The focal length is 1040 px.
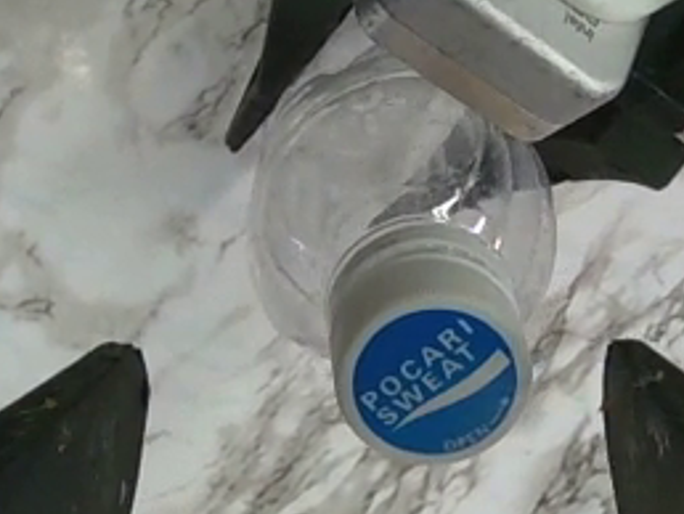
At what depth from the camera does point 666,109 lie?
0.169 meters

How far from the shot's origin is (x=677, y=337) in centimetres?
52.9

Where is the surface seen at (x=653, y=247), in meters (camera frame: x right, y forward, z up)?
(0.155, 0.509, 0.005)

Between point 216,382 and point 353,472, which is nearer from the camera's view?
point 216,382

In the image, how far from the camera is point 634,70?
16.6 cm

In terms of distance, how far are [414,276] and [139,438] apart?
0.045 metres

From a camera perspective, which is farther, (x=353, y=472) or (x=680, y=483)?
(x=353, y=472)

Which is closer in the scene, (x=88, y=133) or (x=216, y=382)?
(x=88, y=133)

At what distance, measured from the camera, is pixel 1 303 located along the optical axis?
38.5 centimetres

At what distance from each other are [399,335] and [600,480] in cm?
41.5

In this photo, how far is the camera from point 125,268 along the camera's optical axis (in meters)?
0.402

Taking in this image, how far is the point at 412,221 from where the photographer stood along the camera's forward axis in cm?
17.2

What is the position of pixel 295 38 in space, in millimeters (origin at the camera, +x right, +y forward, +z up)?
(-11, 256, 54)

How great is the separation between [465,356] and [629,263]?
0.378 metres

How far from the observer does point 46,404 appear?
0.394ft

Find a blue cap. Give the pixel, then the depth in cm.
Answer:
(433,377), 15.0 cm

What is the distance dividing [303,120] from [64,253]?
203 mm

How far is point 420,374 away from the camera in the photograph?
150mm
